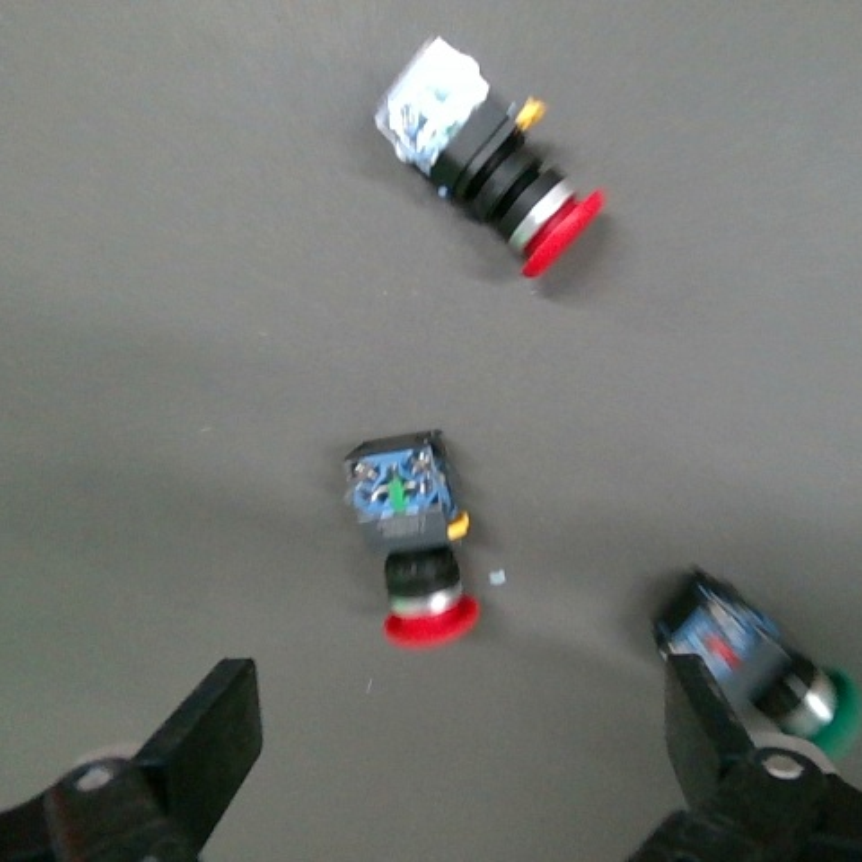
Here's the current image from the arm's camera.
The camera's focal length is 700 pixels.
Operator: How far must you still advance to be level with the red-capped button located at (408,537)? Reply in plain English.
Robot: In the gripper's forward direction, the gap from the tips to the red-capped button located at (408,537) measures 9.9 centimeters.
